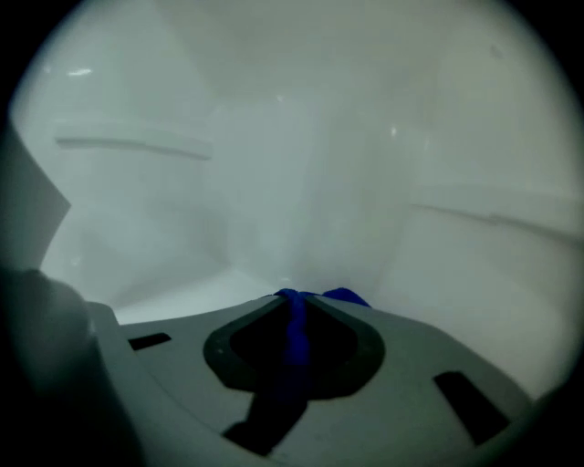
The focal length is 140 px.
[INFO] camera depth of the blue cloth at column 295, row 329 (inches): 3.8
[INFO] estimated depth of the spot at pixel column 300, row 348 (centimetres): 9.2
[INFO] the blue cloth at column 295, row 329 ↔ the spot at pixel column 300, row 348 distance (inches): 0.7
